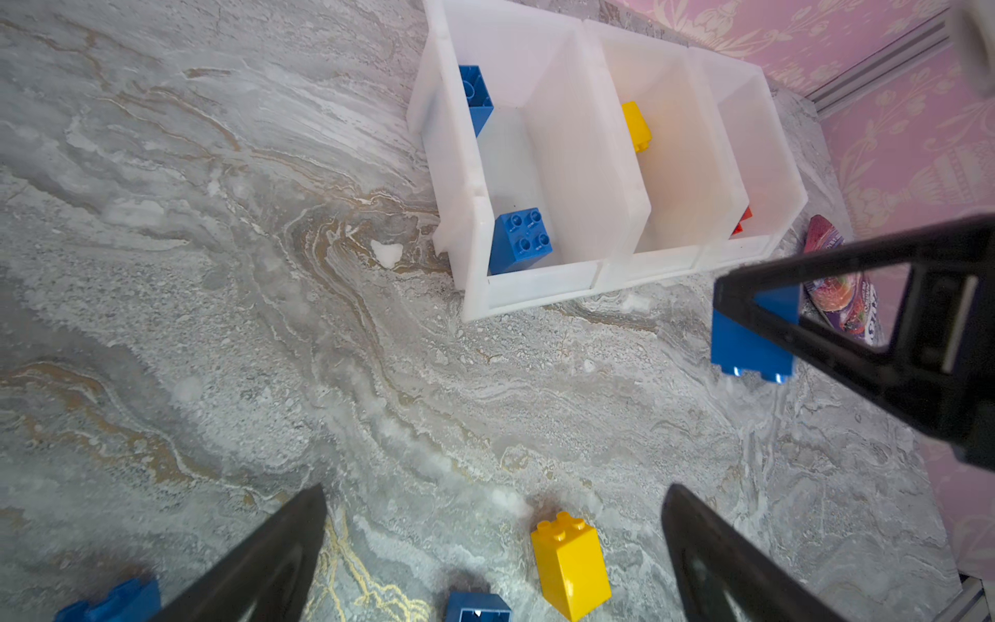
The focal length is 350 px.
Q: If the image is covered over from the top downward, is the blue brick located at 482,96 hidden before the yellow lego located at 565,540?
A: yes
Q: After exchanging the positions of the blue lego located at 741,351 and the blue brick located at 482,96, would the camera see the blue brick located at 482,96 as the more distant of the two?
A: no
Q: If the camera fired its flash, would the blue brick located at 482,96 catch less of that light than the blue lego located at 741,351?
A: yes
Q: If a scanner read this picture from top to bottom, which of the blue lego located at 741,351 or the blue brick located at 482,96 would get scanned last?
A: the blue lego
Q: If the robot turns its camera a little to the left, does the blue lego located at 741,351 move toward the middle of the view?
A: no
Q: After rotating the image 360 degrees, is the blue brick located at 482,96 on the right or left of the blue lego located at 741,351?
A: left
